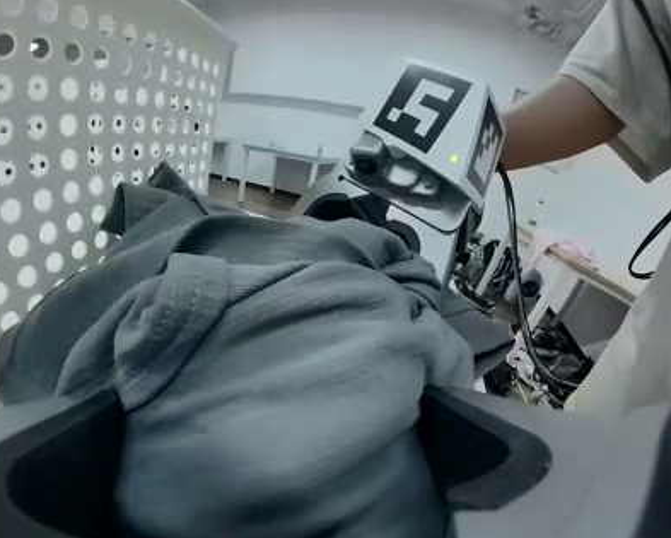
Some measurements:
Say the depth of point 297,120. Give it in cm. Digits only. 357.7
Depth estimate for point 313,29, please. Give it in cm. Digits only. 286.2
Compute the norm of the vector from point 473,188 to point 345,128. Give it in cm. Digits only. 390.1
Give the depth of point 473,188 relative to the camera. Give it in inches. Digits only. 6.3
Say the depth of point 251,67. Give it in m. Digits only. 3.214
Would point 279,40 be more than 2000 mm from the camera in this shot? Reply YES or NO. YES.
